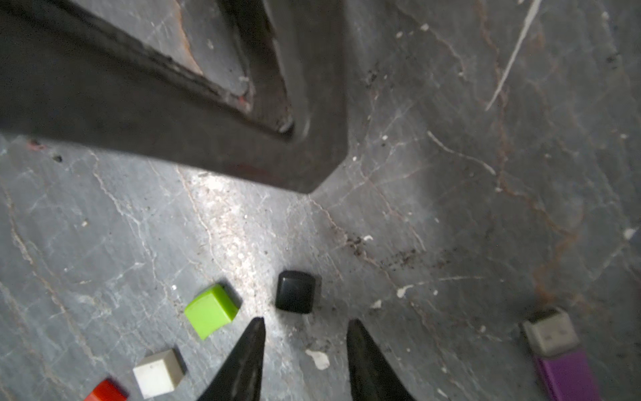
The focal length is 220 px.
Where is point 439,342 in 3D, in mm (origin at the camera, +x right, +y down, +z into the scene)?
(61, 62, 105)

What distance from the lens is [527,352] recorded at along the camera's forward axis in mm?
103

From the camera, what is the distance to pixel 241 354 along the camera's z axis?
7.4 cm

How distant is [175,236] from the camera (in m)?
0.107

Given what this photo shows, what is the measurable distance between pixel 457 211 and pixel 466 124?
0.109 feet

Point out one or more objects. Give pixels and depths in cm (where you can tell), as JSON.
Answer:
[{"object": "black cap", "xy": [296, 291], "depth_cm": 10.1}, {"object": "purple usb drive", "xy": [562, 361], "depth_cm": 9.4}, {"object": "white cap", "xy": [158, 373], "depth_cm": 11.0}, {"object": "red cap", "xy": [105, 393]}, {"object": "green cap", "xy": [211, 311], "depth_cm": 10.3}]

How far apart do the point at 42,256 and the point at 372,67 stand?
0.180 metres

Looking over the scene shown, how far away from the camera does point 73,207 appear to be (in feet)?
0.357

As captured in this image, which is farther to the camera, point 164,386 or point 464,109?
point 164,386

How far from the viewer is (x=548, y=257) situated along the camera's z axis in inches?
3.80

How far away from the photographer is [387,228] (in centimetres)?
10.0

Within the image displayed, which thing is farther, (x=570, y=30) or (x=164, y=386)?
(x=164, y=386)

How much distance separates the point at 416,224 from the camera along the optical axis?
0.098 metres

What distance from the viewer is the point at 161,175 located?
10.3cm

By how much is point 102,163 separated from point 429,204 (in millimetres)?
149

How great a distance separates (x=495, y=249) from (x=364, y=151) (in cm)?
7.0

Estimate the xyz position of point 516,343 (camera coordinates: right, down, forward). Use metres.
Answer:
(0.095, 0.061, 0.103)
